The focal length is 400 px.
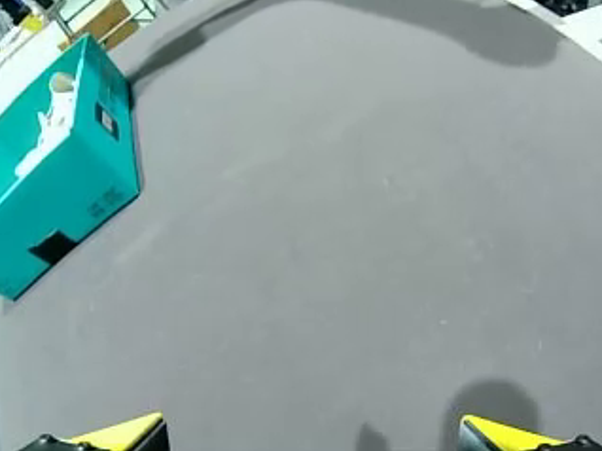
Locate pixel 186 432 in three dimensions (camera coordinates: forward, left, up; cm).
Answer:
(32.3, 10.9, -18.7)

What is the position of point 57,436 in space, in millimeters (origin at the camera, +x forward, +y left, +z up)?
(370, 302, -241)

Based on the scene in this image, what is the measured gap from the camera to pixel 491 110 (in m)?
0.389

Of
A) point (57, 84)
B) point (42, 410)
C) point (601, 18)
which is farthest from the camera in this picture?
point (601, 18)

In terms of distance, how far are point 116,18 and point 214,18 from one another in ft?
8.755

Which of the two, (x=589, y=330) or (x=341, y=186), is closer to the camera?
(x=589, y=330)

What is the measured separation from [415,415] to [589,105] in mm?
382

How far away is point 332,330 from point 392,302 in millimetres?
56

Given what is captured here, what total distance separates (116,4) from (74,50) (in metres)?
2.714

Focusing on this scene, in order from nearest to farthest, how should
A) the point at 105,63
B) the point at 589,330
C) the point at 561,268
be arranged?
the point at 589,330 → the point at 561,268 → the point at 105,63

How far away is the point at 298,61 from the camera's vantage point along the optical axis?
1.774 ft

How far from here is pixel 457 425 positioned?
0.834 ft

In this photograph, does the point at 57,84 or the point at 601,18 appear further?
the point at 601,18

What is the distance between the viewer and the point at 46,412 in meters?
0.394

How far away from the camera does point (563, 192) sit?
316 millimetres

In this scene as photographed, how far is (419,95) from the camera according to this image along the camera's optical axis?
1.417 feet

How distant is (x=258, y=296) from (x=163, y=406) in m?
0.145

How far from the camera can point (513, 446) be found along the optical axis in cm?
7.9

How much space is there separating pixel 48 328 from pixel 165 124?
0.341 meters

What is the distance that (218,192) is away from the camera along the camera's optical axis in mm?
456

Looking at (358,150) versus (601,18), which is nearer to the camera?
(358,150)

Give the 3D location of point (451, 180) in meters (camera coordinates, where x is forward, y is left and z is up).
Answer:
(0.361, -0.141, 0.045)

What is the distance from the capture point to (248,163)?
462 mm
